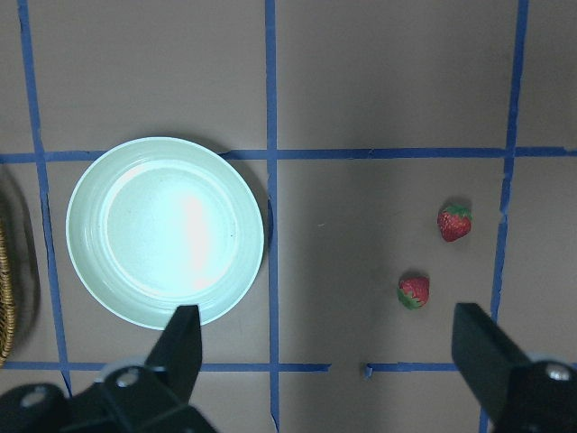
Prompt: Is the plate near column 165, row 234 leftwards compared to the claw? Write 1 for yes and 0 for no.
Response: 1

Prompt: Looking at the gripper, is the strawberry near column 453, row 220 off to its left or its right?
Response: Right.

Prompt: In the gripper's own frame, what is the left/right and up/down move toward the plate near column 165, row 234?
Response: Left by 6.0 in / down by 1.6 in.

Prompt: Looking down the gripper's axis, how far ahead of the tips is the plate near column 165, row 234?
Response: 10.7 in.

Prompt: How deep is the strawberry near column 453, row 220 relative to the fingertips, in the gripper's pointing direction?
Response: 9.9 in.

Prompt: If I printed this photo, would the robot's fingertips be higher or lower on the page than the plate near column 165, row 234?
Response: Lower.

